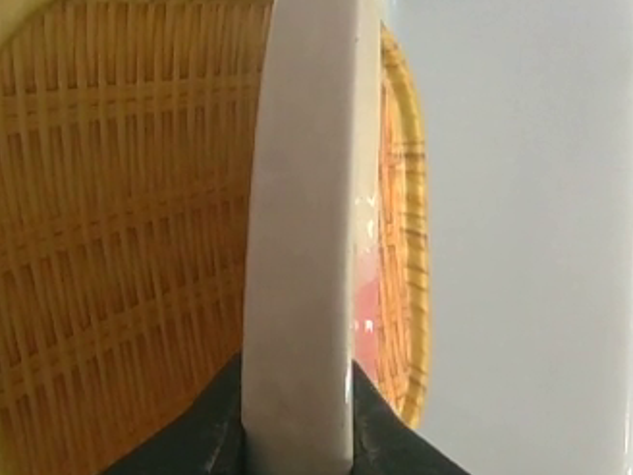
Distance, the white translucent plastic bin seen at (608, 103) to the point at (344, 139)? 27.3 cm
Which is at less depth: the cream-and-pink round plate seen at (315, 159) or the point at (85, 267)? the cream-and-pink round plate seen at (315, 159)
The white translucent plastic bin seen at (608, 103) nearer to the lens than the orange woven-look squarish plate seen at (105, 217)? no
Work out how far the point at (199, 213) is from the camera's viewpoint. 22.8 cm
